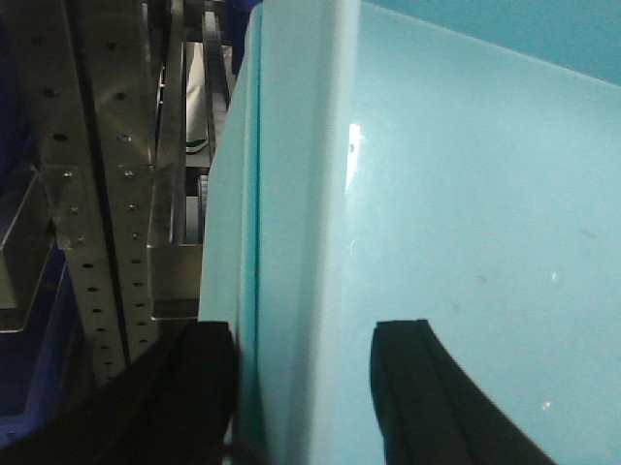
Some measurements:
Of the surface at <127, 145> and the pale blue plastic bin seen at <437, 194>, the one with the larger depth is the surface at <127, 145>.
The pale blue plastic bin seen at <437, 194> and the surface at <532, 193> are 0.056 metres apart.
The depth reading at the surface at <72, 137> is 0.422 metres.
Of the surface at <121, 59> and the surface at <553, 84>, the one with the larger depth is the surface at <121, 59>.
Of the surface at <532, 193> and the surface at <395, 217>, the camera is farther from the surface at <532, 193>.
